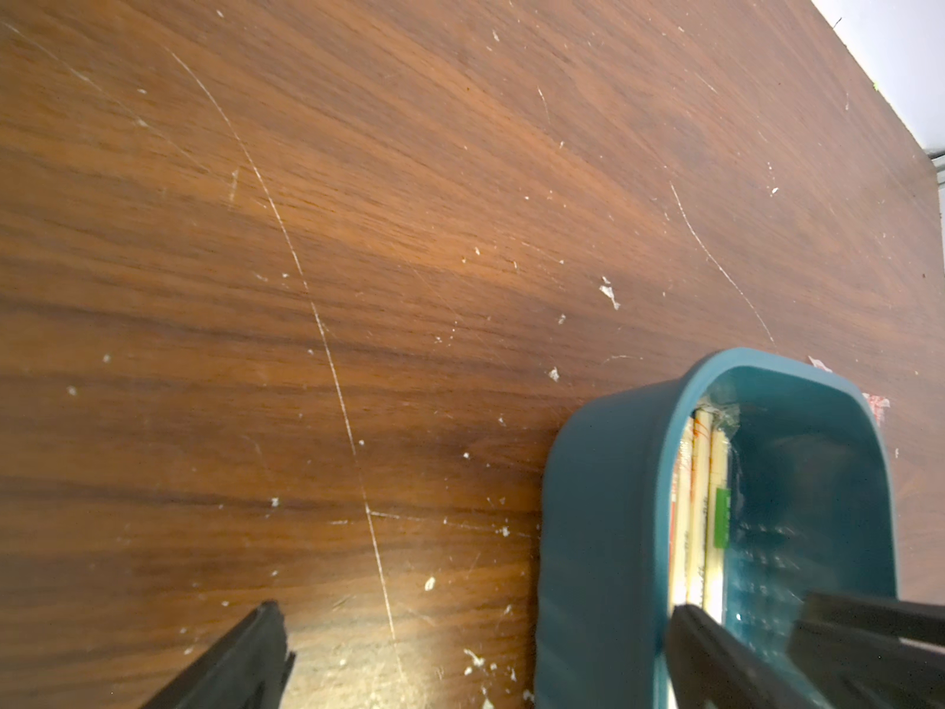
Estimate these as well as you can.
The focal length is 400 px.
Looking at the image, how far left or right of the fingertips is the teal storage box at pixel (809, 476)? Use a full sentence.
Answer: Lining my fingers up with the teal storage box takes a sideways move of 6.6 in right.
Given the gripper's current pointing direction, how far ahead of the fingertips is the teal storage box? Use a full sentence.
Answer: The forward offset of the teal storage box from the gripper's fingertips along the gripper's axis is 3.7 in.
